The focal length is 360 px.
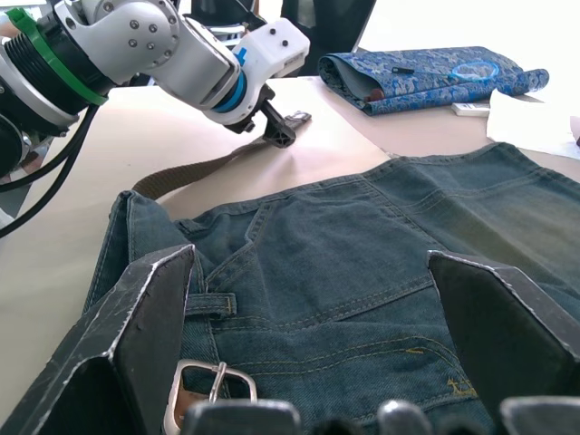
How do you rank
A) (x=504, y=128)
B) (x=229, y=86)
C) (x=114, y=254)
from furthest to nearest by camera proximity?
(x=504, y=128)
(x=229, y=86)
(x=114, y=254)

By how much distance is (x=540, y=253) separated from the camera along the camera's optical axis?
30.6 cm

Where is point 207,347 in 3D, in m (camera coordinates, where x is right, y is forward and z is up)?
(-0.048, 0.210, -0.077)

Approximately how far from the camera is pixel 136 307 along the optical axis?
65mm

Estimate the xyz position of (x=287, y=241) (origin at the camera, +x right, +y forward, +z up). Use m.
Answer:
(-0.002, 0.307, -0.020)

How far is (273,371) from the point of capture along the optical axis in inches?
8.06

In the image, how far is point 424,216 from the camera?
345 millimetres

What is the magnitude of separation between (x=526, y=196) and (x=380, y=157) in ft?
0.548

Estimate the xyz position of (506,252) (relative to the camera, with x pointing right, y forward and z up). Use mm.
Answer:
(187, 306, -30)

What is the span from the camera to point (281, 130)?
0.415m

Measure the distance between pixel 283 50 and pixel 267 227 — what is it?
0.167m

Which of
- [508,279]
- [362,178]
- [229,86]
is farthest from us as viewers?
[362,178]

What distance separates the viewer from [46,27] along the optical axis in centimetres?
21.9

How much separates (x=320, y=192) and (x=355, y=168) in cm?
8.0

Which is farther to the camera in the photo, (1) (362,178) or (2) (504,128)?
(2) (504,128)

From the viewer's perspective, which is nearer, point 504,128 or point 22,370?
point 22,370

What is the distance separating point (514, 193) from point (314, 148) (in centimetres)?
23.8

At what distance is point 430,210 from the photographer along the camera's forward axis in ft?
1.156

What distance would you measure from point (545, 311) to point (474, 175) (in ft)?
1.305

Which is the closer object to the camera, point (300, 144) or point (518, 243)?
point (518, 243)

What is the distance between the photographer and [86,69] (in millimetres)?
232

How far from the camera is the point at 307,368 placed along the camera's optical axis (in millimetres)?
210

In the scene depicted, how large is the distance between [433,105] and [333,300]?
48.1 centimetres
